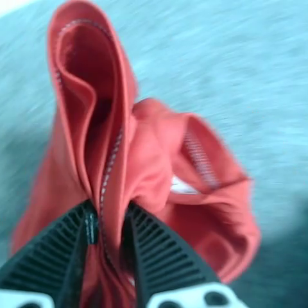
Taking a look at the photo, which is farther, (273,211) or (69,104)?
(273,211)

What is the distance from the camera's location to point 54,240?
94mm

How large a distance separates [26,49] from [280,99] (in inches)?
10.53

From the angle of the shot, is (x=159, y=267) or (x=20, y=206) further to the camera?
(x=20, y=206)

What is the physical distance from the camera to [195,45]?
314 millimetres

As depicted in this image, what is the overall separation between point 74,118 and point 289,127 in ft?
0.707

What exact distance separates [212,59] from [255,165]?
0.399 ft

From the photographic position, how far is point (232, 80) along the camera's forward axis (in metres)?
0.296

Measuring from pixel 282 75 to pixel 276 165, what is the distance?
9.8cm

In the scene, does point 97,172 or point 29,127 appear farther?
point 29,127

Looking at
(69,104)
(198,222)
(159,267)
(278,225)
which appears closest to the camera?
(159,267)

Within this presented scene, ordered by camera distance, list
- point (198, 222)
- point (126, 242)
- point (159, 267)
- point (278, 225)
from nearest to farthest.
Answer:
point (159, 267) → point (126, 242) → point (198, 222) → point (278, 225)

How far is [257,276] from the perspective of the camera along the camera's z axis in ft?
0.754

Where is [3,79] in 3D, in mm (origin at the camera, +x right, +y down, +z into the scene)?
(-155, -77, 294)

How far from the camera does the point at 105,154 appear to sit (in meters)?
0.125

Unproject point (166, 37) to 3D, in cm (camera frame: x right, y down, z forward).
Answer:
(1.4, -12.7, 31.8)

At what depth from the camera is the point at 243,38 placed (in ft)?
1.028

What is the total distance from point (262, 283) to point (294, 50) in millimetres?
231

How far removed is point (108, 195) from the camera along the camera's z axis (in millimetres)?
118

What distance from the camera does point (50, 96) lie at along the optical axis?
0.285 meters

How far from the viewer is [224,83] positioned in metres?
0.294

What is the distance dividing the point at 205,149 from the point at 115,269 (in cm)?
11.7

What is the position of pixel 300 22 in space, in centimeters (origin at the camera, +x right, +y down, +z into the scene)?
(15.7, -14.2, 31.9)
